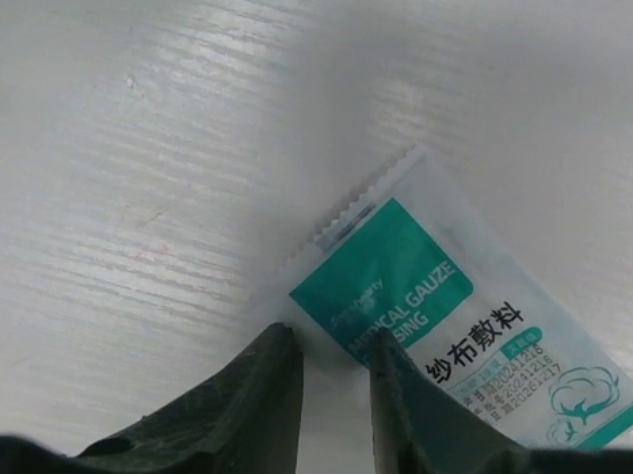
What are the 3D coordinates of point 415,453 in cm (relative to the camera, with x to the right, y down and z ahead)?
(1.2, 2.6, 6.9)

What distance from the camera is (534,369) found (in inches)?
5.98

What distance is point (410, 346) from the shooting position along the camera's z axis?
0.151 m

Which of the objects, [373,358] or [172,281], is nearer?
[373,358]

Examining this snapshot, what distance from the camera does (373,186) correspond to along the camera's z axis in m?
0.141

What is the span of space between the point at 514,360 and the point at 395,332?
33 mm

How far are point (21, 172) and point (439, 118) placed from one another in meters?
0.099

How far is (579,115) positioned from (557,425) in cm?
8.3

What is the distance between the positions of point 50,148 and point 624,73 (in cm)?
13.4

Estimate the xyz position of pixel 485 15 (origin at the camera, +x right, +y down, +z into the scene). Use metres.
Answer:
(0.038, -0.049, 0.132)

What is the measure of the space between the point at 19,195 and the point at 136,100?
0.120ft

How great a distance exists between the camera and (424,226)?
14.4 cm

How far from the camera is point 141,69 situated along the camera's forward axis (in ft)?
0.448

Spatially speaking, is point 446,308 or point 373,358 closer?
point 373,358

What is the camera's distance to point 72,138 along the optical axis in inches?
5.53

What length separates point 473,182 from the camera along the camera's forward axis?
0.141m

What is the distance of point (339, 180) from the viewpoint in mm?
141

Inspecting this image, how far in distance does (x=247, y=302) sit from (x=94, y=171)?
48 mm

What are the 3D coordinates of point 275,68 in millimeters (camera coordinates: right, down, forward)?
(-9, -38, 136)

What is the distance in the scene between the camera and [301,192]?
142 millimetres
